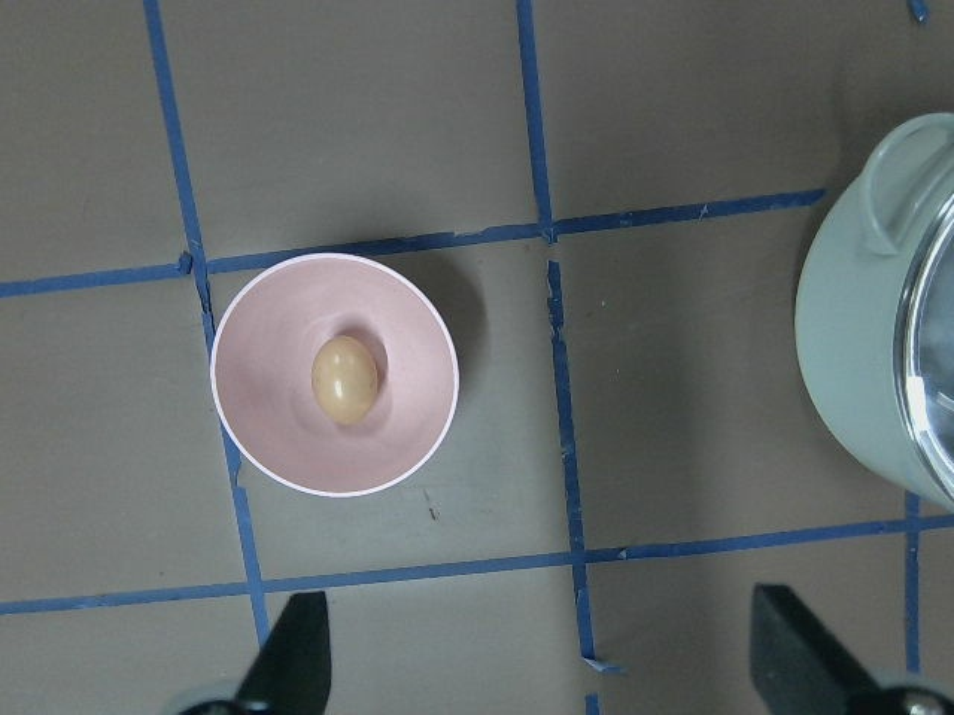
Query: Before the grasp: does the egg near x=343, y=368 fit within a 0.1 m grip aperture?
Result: Yes.
